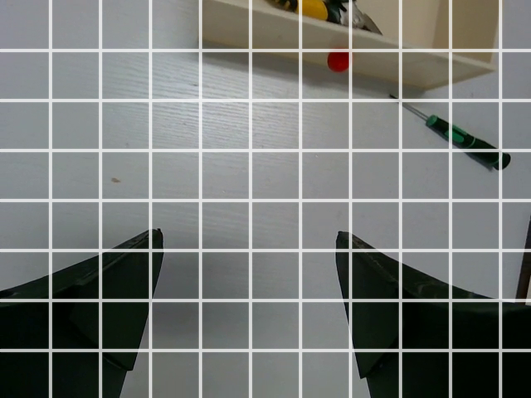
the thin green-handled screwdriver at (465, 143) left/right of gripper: Right.
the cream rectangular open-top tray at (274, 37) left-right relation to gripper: Right.
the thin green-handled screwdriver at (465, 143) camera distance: 322 mm.
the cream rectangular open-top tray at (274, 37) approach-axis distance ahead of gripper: 167 mm.
